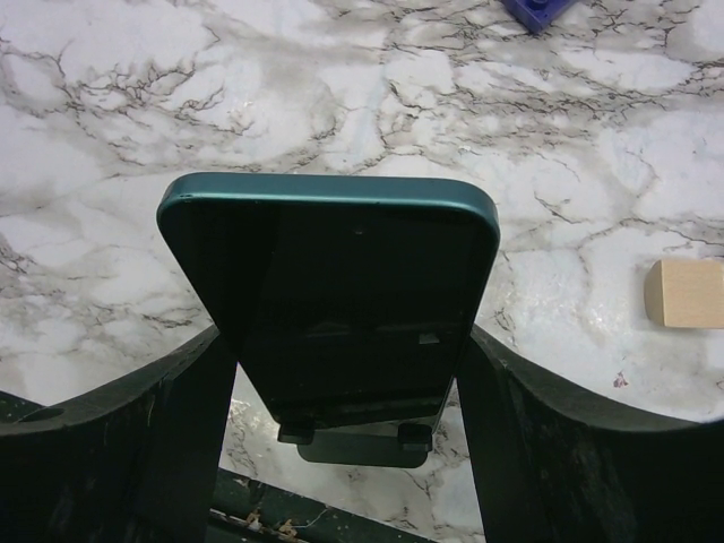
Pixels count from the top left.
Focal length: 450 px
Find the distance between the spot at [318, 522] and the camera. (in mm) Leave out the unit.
245
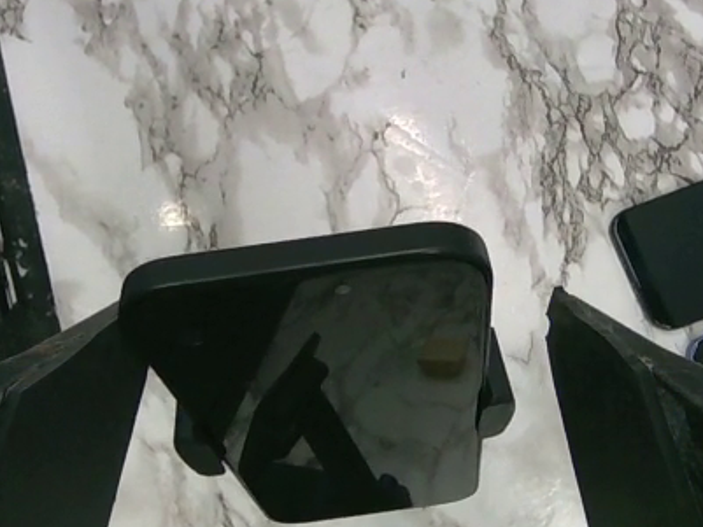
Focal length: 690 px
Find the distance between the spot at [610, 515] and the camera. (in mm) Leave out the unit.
111
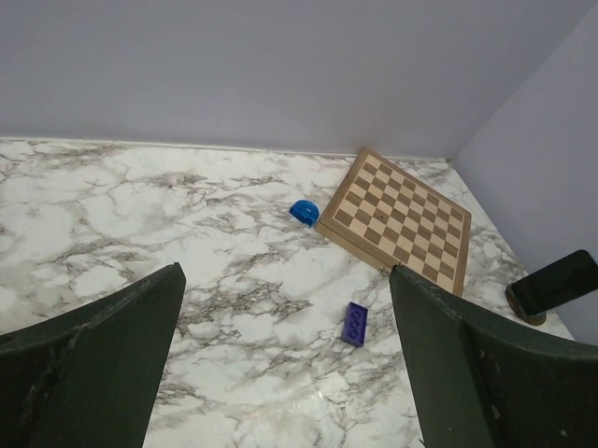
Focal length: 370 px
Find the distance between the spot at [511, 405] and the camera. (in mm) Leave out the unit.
65
